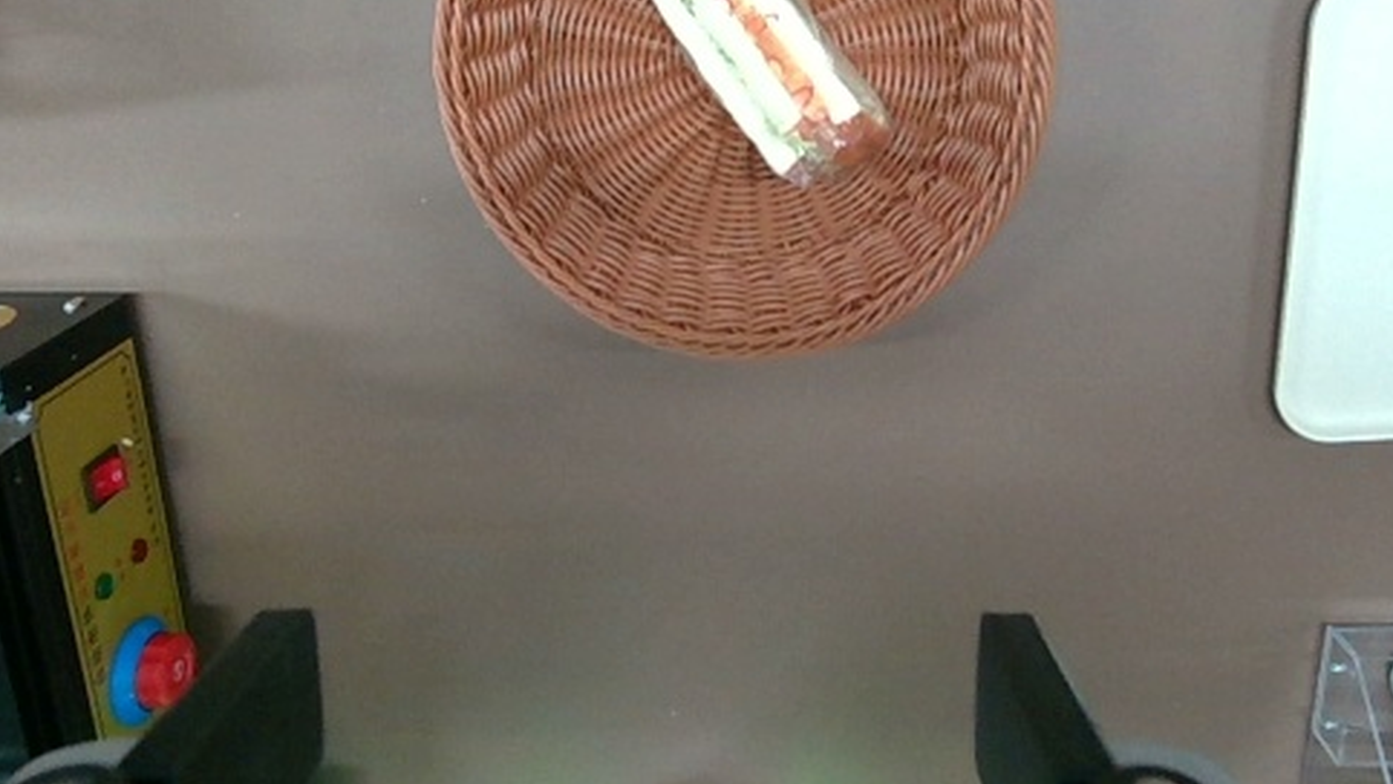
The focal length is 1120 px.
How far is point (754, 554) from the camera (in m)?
0.667
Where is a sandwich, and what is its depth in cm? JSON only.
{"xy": [762, 44], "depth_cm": 47.2}
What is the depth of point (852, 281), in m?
0.577
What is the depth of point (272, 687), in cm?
13.4
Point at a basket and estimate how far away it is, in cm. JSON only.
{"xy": [563, 183], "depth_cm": 58.4}
